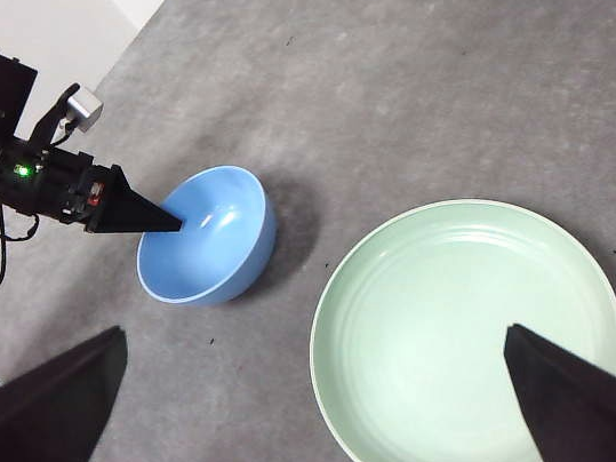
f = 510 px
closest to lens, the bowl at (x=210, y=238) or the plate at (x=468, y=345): the plate
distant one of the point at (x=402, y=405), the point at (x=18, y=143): the point at (x=18, y=143)
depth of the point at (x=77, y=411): 10.3cm
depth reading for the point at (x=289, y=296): 43.9cm
